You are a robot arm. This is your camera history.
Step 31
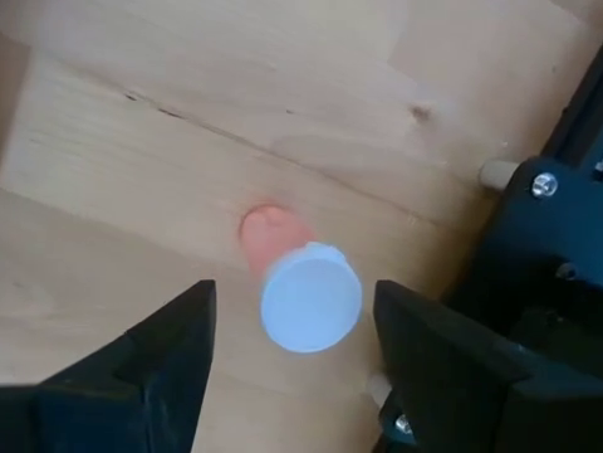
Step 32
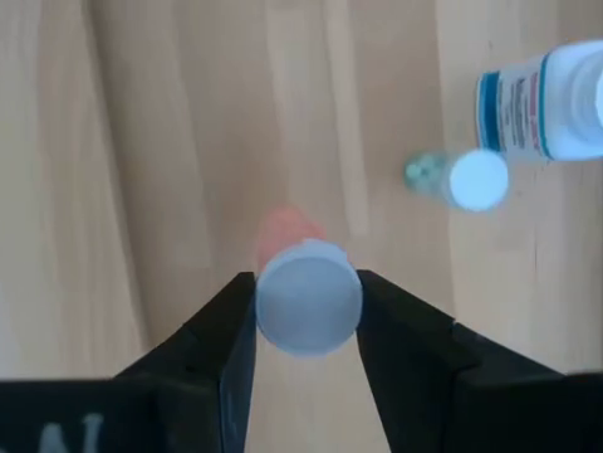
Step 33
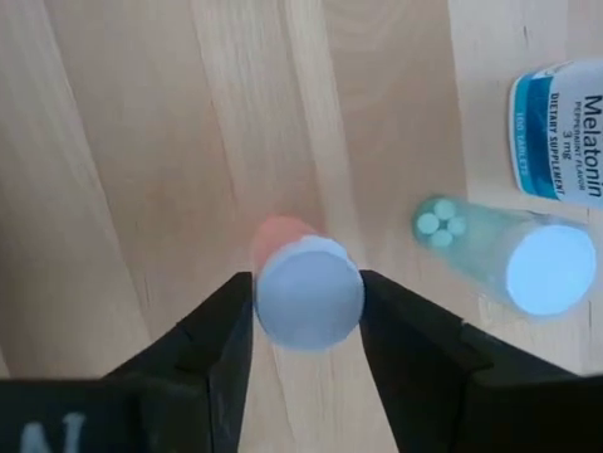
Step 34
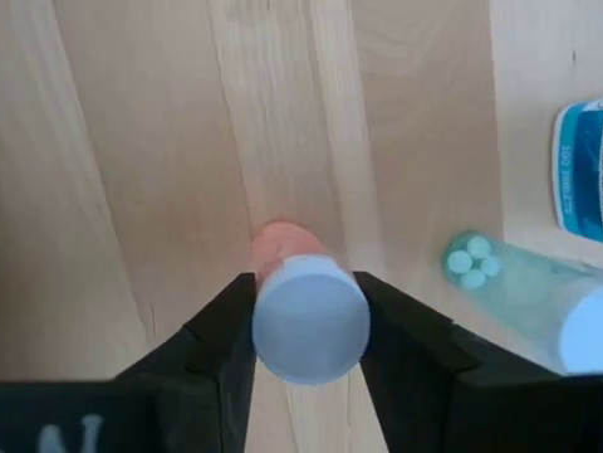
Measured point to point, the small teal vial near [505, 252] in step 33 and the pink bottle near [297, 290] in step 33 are 6 cm apart.
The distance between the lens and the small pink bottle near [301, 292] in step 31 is 10 cm.
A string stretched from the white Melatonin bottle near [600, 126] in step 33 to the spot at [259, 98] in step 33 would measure 11 cm.
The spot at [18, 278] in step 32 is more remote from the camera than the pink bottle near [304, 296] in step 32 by 9 cm.
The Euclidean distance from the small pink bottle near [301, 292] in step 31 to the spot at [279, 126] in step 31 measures 7 cm.
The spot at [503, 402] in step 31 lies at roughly 7 cm from the camera.
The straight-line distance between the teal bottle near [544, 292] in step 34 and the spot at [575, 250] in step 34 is 7 cm.
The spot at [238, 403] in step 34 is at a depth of 7 cm.
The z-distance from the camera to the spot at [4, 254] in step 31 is 14 cm.
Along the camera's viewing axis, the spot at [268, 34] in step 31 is 14 cm out.
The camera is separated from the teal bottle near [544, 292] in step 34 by 11 cm.
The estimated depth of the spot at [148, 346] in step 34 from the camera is 15 cm.
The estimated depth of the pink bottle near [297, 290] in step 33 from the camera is 10 cm.
